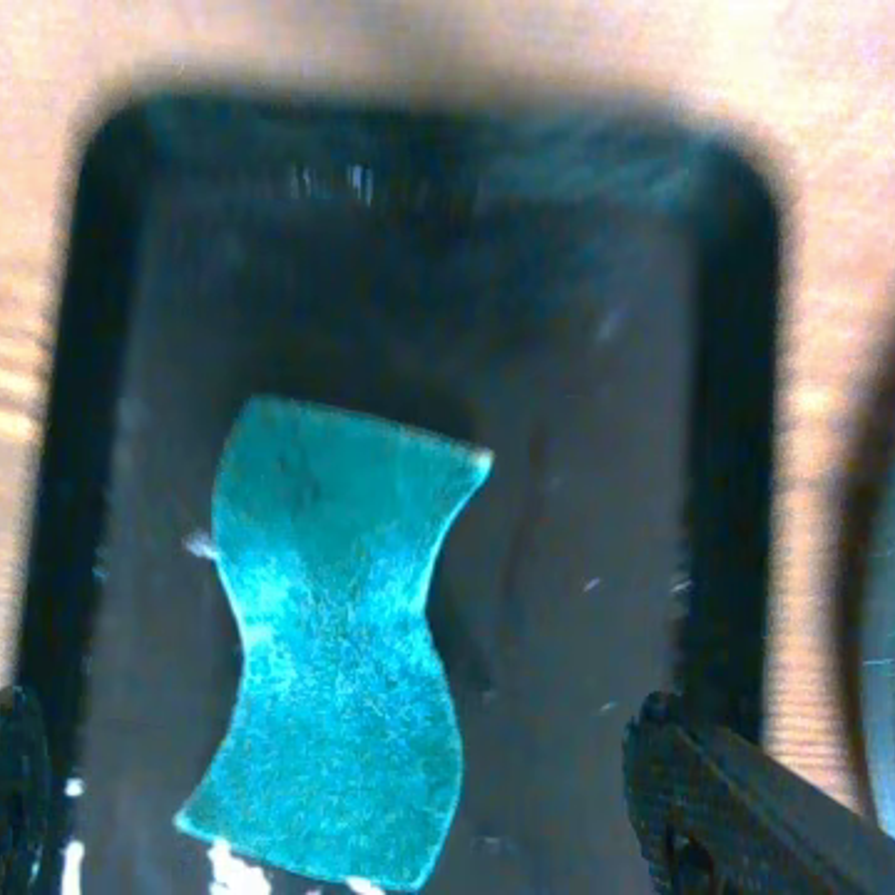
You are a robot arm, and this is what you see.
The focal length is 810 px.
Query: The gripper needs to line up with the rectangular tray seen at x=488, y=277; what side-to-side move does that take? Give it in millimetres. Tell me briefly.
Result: Best guess: 47 millimeters right.
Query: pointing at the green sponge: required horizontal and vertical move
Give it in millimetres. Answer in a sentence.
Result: I'd say 1 millimeter right and 90 millimeters down.
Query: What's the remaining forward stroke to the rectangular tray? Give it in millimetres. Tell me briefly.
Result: 172 millimeters from the fingertips.
